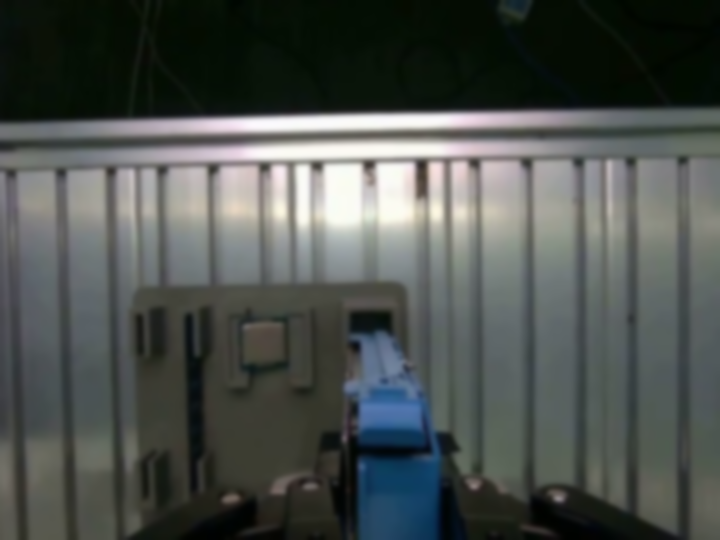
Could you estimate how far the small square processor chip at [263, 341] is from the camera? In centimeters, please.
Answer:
33.8 cm
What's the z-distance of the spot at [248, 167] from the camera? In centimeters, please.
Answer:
35.6 cm
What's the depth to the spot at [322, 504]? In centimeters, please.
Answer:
10.0 cm
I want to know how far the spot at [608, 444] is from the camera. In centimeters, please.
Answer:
35.8 cm
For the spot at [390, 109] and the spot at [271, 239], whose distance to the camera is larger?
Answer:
the spot at [390, 109]
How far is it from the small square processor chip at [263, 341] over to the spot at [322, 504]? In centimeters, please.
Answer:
24.6 cm
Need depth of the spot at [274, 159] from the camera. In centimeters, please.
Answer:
35.6 cm
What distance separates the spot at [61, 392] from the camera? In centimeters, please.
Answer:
35.7 cm
